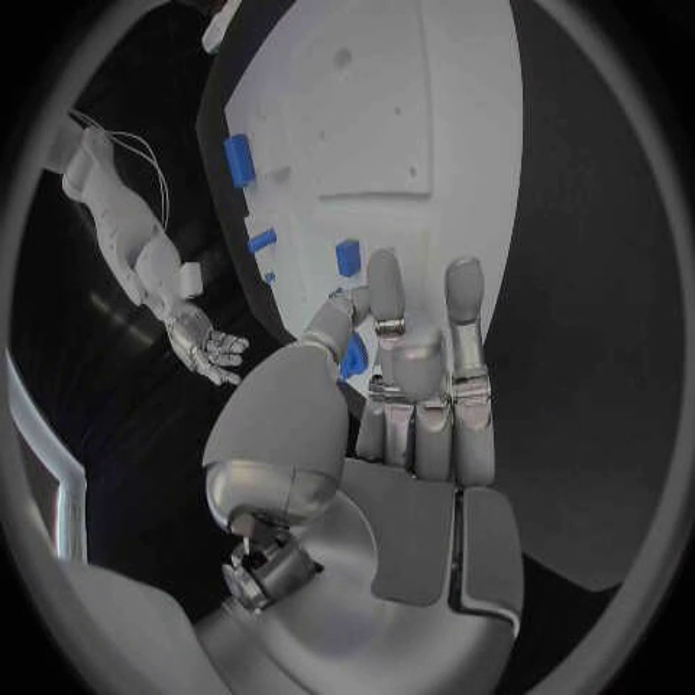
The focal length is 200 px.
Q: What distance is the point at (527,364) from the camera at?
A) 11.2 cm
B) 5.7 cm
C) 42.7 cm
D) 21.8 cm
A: A)
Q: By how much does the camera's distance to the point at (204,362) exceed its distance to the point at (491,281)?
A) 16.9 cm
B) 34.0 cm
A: A)
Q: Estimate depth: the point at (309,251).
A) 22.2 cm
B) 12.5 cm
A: A)
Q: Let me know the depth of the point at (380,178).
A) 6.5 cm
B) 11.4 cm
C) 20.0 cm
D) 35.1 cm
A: B)
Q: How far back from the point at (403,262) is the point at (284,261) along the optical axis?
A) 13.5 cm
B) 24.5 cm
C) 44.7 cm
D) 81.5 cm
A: A)
